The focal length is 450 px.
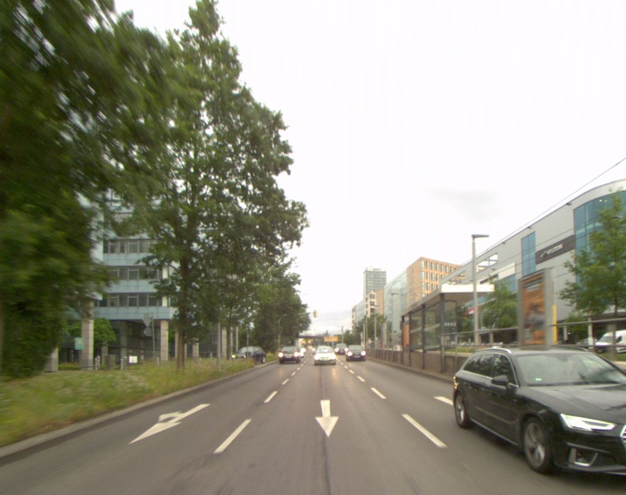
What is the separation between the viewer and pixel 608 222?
131ft

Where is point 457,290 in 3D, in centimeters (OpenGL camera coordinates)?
(634, -193, -1974)

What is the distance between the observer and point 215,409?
37.9 feet

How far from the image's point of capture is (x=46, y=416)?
28.1 ft

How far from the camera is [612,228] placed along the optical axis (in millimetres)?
39593

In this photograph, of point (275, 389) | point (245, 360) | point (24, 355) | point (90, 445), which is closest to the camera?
point (90, 445)

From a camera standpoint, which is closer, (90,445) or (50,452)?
(50,452)

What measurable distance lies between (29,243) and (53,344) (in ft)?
50.6

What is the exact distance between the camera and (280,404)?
12.3 metres

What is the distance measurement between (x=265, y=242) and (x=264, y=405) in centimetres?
1078

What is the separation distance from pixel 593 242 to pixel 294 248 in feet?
99.8

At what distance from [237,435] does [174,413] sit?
3.92 metres

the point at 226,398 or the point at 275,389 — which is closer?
the point at 226,398

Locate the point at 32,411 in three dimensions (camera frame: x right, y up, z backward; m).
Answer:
(-5.79, -3.34, -8.83)

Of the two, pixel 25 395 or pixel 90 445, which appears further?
pixel 25 395

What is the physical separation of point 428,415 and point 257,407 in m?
4.74

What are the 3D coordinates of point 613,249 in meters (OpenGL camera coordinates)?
(27.73, -0.37, -42.07)

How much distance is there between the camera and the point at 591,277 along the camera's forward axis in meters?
37.5

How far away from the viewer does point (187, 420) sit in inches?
391

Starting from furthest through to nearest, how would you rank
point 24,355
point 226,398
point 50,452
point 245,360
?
1. point 245,360
2. point 24,355
3. point 226,398
4. point 50,452

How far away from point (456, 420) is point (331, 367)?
24.9 m

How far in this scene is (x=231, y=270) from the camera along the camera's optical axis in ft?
63.1

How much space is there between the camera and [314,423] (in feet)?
29.1
